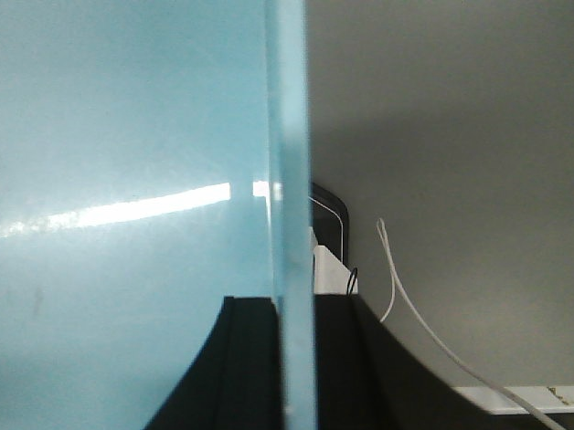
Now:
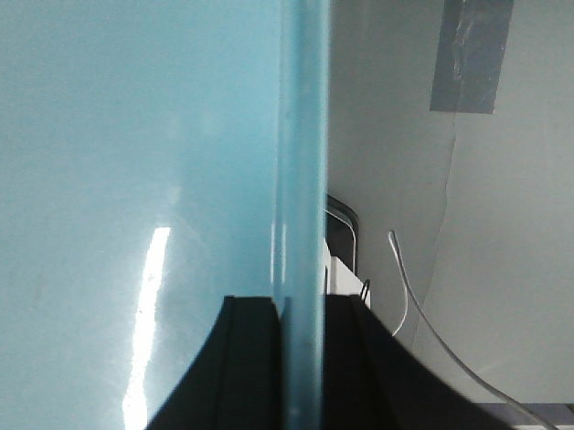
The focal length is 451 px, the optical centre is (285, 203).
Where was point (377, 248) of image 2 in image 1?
[363, 234]
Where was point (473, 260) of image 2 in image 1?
[459, 245]
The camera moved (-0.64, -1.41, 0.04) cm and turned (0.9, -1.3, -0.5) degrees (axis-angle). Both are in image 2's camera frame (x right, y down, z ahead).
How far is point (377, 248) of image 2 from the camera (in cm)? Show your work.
Match in image 1: (363, 234)
Lens distortion: small
Without the rotation = (363, 234) rotated by (-0.9, 1.3, 0.5) degrees = (373, 242)
Parallax in y = 242 - 248 = -6 px, too small to triangulate
Estimated depth ≈ 103.6 cm
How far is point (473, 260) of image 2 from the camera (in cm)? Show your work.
Match in image 1: (459, 245)
Lens distortion: small
Without the rotation = (459, 245) rotated by (-0.9, 1.3, 0.5) degrees = (471, 254)
Parallax in y = 254 - 260 = -6 px, too small to triangulate
Estimated depth ≈ 105.2 cm
